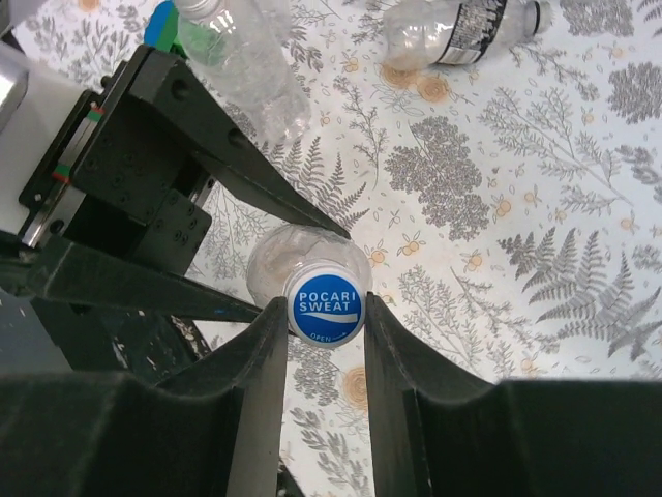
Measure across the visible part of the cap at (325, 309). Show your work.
Real size ~ 3.1 cm
Opposite edges: (325, 261), (325, 347)
Size in pixels = 347 - 261 = 86 px
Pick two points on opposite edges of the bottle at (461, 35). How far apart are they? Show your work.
Real size ~ 14.2 cm
Opposite edges: (385, 35), (533, 35)
Size in pixels = 533 - 385 = 148 px
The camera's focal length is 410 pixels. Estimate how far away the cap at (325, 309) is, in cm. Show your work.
Depth = focal length * real size / size in pixels = 410 * 3.1 / 86 = 14.8 cm
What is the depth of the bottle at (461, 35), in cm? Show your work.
Depth = focal length * real size / size in pixels = 410 * 14.2 / 148 = 39.3 cm
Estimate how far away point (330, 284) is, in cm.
14.5
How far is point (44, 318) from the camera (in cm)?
46.0
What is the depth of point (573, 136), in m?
0.391
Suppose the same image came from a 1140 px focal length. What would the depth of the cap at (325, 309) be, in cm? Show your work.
Depth = focal length * real size / size in pixels = 1140 * 3.1 / 86 = 41.1 cm
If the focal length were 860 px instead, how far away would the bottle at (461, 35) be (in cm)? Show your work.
Depth = focal length * real size / size in pixels = 860 * 14.2 / 148 = 82.5 cm
